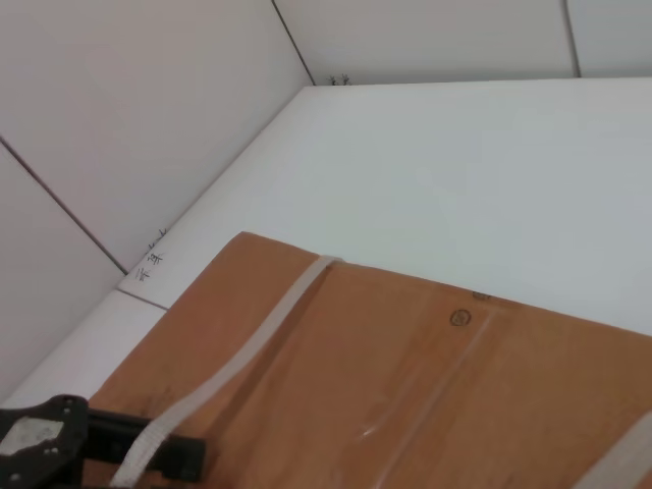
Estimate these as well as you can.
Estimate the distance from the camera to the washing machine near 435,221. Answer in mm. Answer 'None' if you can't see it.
None
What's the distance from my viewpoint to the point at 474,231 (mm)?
564
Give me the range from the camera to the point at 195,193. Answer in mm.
886
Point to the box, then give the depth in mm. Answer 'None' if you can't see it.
428,387, 382mm
